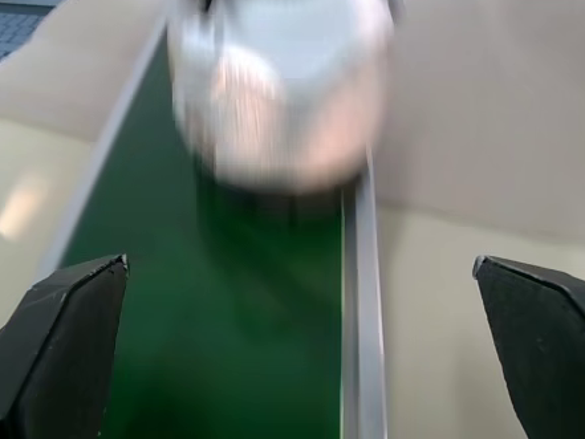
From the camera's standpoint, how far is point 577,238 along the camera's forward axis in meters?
0.219

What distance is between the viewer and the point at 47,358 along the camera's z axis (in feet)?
0.209

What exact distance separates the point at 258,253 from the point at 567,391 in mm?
84

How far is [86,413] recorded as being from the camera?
74mm

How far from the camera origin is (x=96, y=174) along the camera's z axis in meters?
0.164

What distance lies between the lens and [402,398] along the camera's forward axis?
162 millimetres

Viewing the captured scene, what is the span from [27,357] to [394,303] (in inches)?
5.85

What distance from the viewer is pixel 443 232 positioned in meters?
0.220

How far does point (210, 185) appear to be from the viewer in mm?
160

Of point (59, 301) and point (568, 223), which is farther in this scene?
point (568, 223)

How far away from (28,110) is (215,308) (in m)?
0.227

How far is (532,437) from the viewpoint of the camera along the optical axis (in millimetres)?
84

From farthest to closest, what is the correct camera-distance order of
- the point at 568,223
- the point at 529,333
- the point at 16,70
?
the point at 16,70 → the point at 568,223 → the point at 529,333

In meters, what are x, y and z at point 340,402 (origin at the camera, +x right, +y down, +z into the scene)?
(0.011, 0.041, 0.115)

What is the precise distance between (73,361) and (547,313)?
0.072m

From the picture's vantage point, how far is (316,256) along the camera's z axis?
0.142 metres

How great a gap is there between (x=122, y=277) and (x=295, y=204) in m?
0.066

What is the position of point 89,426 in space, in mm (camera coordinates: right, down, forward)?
(-30, 31, 74)

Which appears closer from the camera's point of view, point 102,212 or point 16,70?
point 102,212

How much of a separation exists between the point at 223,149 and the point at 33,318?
0.081 meters

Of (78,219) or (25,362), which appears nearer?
(25,362)

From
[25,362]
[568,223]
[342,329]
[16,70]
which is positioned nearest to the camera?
[25,362]

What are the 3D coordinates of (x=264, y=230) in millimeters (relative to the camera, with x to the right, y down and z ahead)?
(-8, 3, 148)
